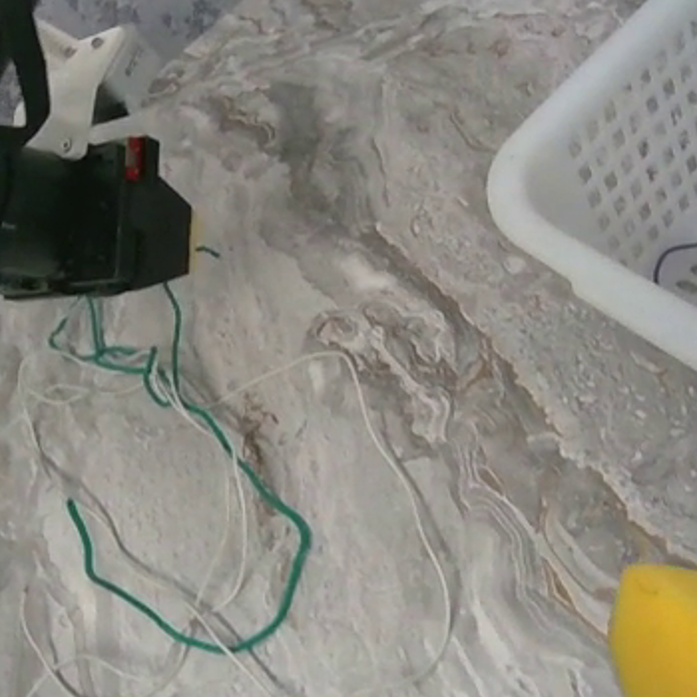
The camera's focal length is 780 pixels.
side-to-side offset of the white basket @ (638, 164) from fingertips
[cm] Looks like 15.3 cm right.
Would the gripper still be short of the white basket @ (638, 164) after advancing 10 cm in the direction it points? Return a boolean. True
